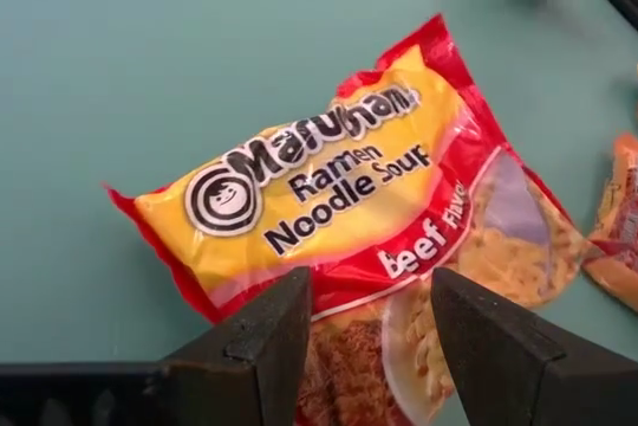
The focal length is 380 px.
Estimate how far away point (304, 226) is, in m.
0.11
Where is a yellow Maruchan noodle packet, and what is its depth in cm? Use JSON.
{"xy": [377, 191], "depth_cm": 11.6}
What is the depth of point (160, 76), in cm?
15.7
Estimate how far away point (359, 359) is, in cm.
10.2
